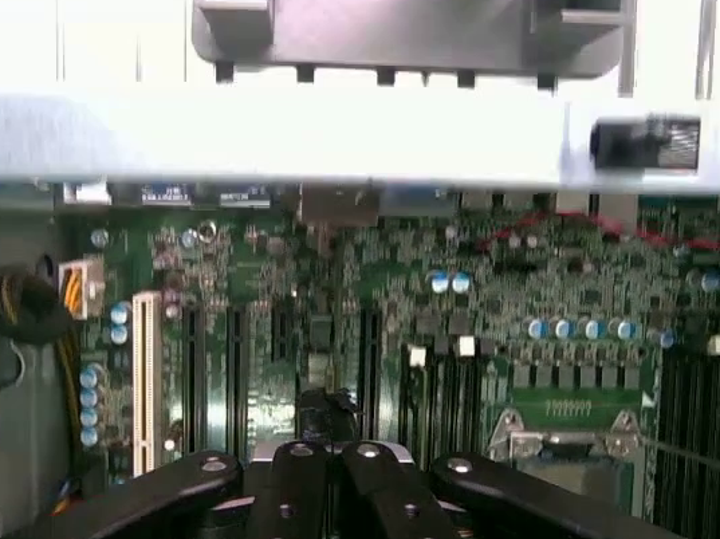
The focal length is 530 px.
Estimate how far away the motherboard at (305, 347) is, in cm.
25.0
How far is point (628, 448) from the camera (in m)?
0.248
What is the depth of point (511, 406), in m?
0.248
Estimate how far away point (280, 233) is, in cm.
24.5
